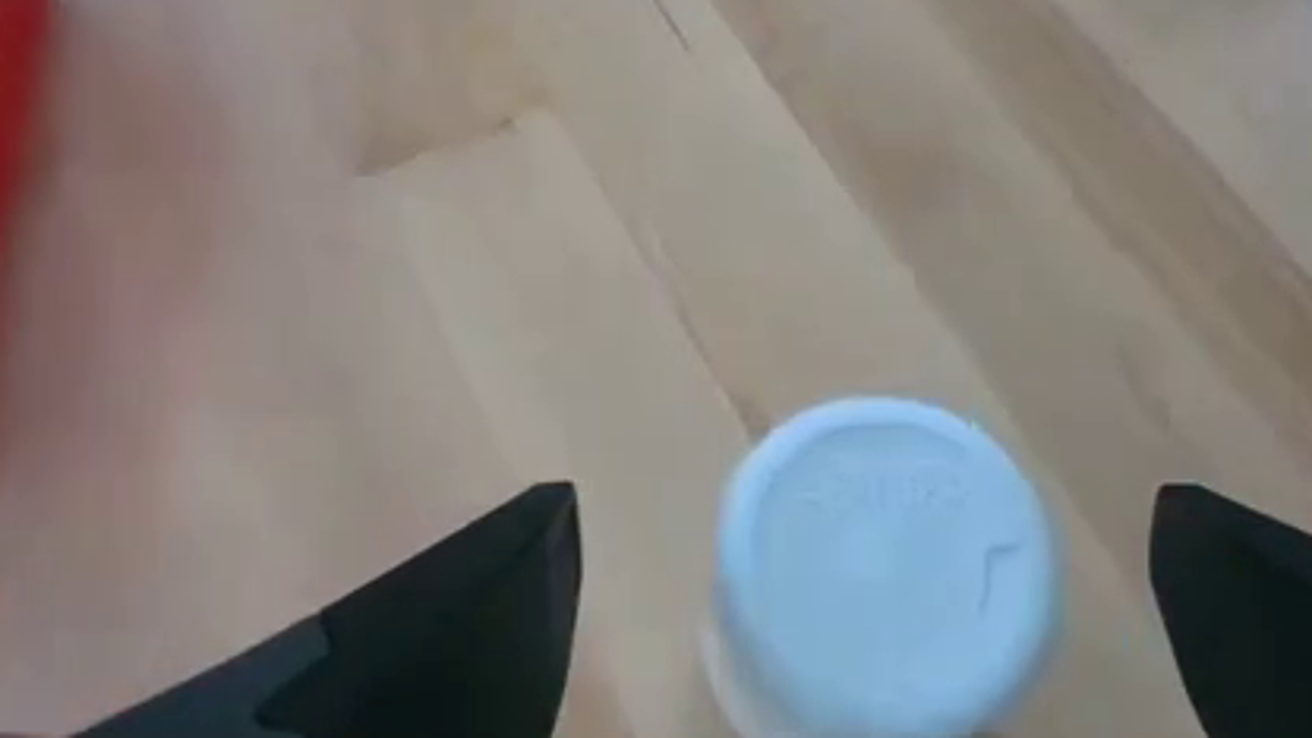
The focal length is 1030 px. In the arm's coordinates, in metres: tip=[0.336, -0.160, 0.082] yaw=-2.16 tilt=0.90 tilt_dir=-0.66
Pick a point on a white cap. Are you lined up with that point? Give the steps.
White cap: pixel (884, 607)
Where the gripper would land, going straight down: (864, 549)
Gap right in the picture ≈ 0.002 m
Gap up in the picture ≈ -0.006 m
Picture right, in the arm's axes = (cos(yaw), sin(yaw)) = (cos(-2.16), sin(-2.16)) = (-0.556, -0.831)
Picture up, in the arm's axes = (-sin(yaw), cos(yaw)) = (0.831, -0.556)
Move = gap right * picture right + gap up * picture up = 0.002 * (-0.556, -0.831) + (-0.006) * (0.831, -0.556) = (-0.006, 0.002) m
New position = tip + move = (0.336, -0.160) + (-0.006, 0.002) = (0.330, -0.158) m
Length of the move = sqrt((-0.006)^2 + 0.002^2) = 0.006 m
Lined up (within 0.02 m)? 0.006 < 0.02, so yes
